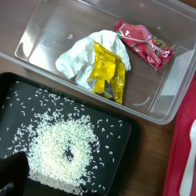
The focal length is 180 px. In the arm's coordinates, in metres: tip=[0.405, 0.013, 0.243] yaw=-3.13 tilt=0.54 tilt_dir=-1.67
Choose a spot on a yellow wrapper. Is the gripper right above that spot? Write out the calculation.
Yellow wrapper: at (106, 73)
Going straight down, the gripper lands at: (106, 125)
Offset right in the picture ≈ -0.002 m
Offset up in the picture ≈ 0.093 m
Picture right, in the arm's axes = (cos(yaw), sin(yaw)) = (cos(-3.13), sin(-3.13)) = (-1.000, -0.012)
Picture up, in the arm's axes = (-sin(yaw), cos(yaw)) = (0.012, -1.000)
Move = offset right · picture right + offset up · picture up = -0.002 · (-1.000, -0.012) + 0.093 · (0.012, -1.000) = (0.003, -0.093) m
Target = tip + move = (0.405, 0.013) + (0.003, -0.093) = (0.408, -0.080) m
Length of the move = √(0.003² + (-0.093)²) = 0.093 m
Lined up (within 0.02 m)? 0.093 ≥ 0.02, so no
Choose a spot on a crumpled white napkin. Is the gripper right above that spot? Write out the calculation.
Crumpled white napkin: at (79, 57)
Going straight down, the gripper lands at: (106, 125)
Offset right in the picture ≈ -0.051 m
Offset up in the picture ≈ 0.125 m
Picture right, in the arm's axes = (cos(yaw), sin(yaw)) = (cos(-3.13), sin(-3.13)) = (-1.000, -0.012)
Picture up, in the arm's axes = (-sin(yaw), cos(yaw)) = (0.012, -1.000)
Move = offset right · picture right + offset up · picture up = -0.051 · (-1.000, -0.012) + 0.125 · (0.012, -1.000) = (0.052, -0.124) m
Target = tip + move = (0.405, 0.013) + (0.052, -0.124) = (0.457, -0.111) m
Length of the move = √(0.052² + (-0.124)²) = 0.134 m
Lined up (within 0.02 m)? 0.134 ≥ 0.02, so no
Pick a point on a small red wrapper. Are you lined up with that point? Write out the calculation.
Small red wrapper: at (145, 40)
Going straight down, the gripper lands at: (106, 125)
Offset right in the picture ≈ 0.070 m
Offset up in the picture ≈ 0.160 m
Picture right, in the arm's axes = (cos(yaw), sin(yaw)) = (cos(-3.13), sin(-3.13)) = (-1.000, -0.012)
Picture up, in the arm's axes = (-sin(yaw), cos(yaw)) = (0.012, -1.000)
Move = offset right · picture right + offset up · picture up = 0.070 · (-1.000, -0.012) + 0.160 · (0.012, -1.000) = (-0.068, -0.161) m
Target = tip + move = (0.405, 0.013) + (-0.068, -0.161) = (0.337, -0.148) m
Length of the move = √((-0.068)² + (-0.161)²) = 0.175 m
Lined up (within 0.02 m)? 0.175 ≥ 0.02, so no
